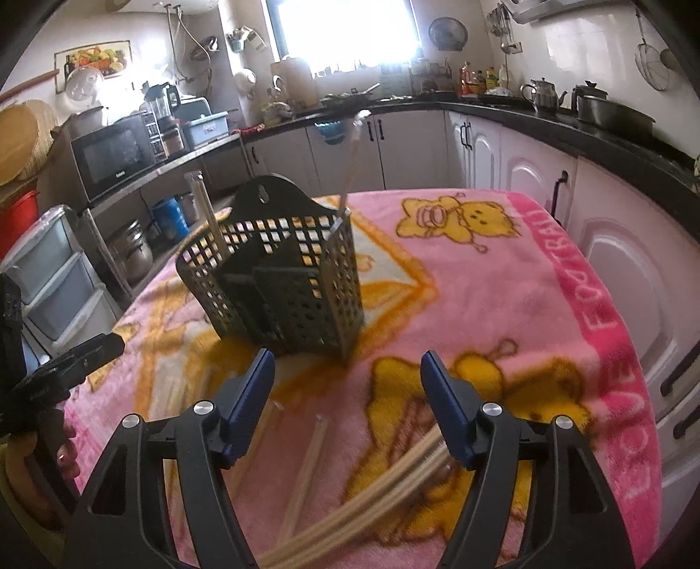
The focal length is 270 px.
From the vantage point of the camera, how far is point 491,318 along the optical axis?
0.818 ft

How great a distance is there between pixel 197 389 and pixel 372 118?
154.5 cm

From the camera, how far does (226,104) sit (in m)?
1.482

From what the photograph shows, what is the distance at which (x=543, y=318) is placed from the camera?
230mm

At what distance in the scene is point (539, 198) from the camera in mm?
474

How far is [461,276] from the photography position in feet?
1.009

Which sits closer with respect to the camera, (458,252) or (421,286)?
(421,286)

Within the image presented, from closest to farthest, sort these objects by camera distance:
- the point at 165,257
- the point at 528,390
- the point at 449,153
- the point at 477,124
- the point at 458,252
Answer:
the point at 528,390
the point at 458,252
the point at 477,124
the point at 165,257
the point at 449,153

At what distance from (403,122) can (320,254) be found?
4.879 ft

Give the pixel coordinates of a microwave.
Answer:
[116,158]

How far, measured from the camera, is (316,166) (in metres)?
1.549

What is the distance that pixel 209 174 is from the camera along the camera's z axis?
5.322ft

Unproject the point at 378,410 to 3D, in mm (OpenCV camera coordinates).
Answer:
(26, 100, 203)

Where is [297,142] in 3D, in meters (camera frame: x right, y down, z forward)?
(-0.304, -0.889, 1.457)

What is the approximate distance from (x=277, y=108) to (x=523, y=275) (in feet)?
6.539

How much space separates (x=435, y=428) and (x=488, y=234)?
0.309 m

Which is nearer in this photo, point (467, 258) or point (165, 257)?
point (467, 258)

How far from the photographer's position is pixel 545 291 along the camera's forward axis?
257mm
